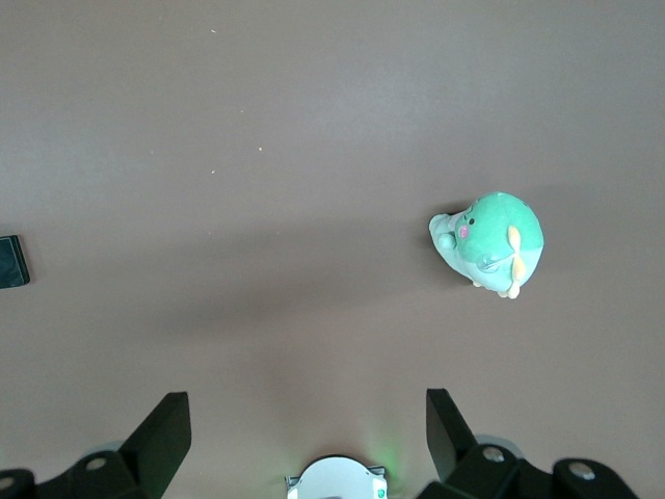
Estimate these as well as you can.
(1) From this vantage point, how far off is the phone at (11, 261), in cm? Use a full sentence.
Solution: Along the camera's viewing axis, the phone at (11, 261) is 64.4 cm out.
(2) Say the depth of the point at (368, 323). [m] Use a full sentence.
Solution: The point at (368, 323) has a depth from the camera of 0.679 m.
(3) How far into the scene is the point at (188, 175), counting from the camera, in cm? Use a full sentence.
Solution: Along the camera's viewing axis, the point at (188, 175) is 62.6 cm out.
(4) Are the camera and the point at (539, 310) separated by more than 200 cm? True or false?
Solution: False.
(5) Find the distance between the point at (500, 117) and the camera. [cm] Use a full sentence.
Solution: In this image, the depth of the point at (500, 117) is roughly 60.2 cm.
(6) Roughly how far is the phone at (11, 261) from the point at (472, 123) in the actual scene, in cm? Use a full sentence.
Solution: A string stretched from the phone at (11, 261) to the point at (472, 123) would measure 76.0 cm.
